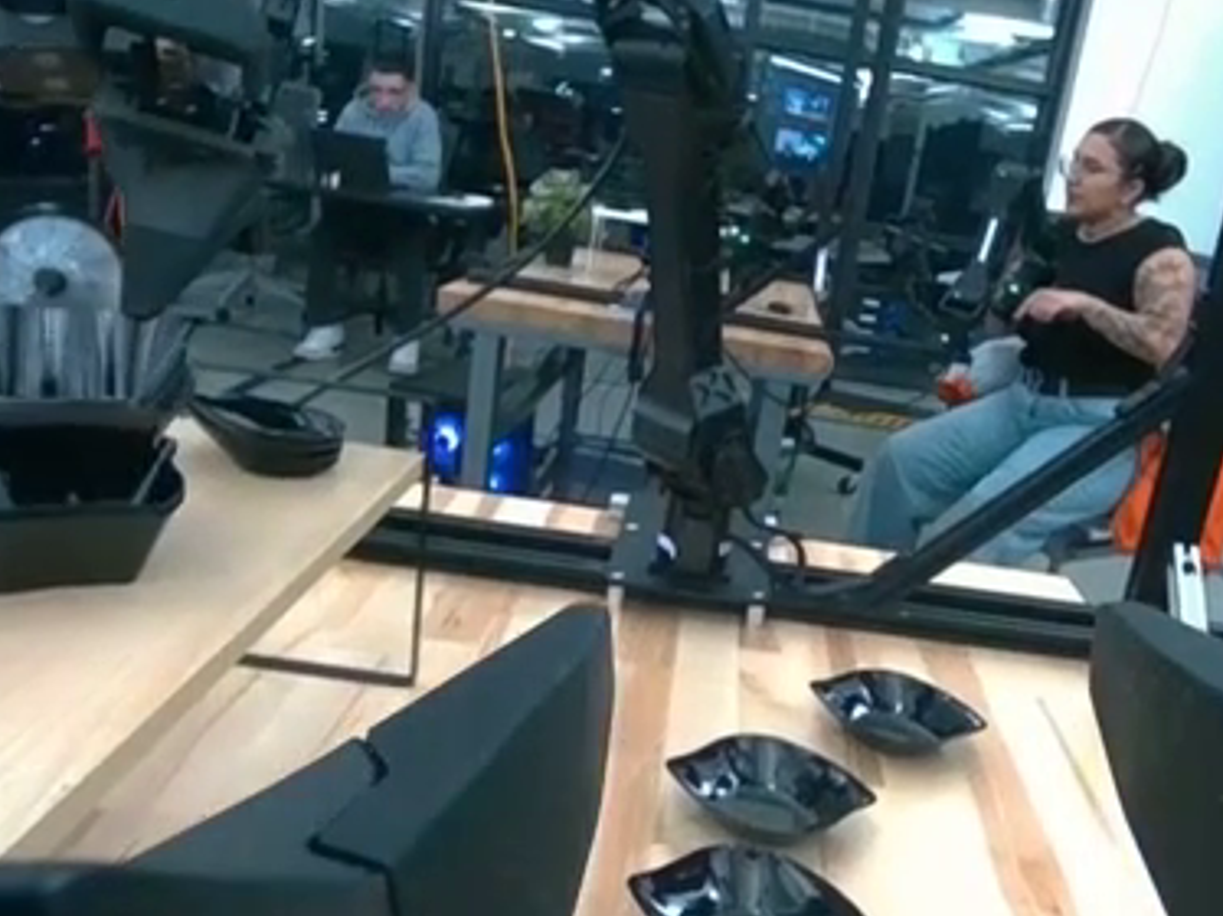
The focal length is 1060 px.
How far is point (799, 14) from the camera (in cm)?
427.3
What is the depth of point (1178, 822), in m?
0.09
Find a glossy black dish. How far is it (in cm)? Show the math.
Position in the image: (24, 528)
Opposite edges: (34, 462), (34, 590)
Size in the image = 590 - 462 = 128 px
Real size ≈ 4.9 cm
Distance from the camera = focal length · real size / size in the image = 1060 · 4.9 / 128 = 40.6 cm
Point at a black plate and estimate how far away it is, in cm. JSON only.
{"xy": [737, 904], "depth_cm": 46.8}
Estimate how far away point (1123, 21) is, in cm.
410.1
